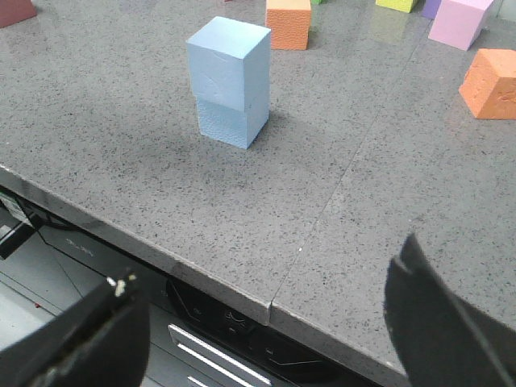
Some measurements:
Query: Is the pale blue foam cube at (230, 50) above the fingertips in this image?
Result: Yes
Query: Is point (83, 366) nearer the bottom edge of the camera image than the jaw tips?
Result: Yes
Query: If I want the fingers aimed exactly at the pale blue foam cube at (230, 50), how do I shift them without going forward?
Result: Left 2.8 centimetres, up 5.8 centimetres
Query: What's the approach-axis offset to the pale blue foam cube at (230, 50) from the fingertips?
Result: Approximately 27.5 centimetres
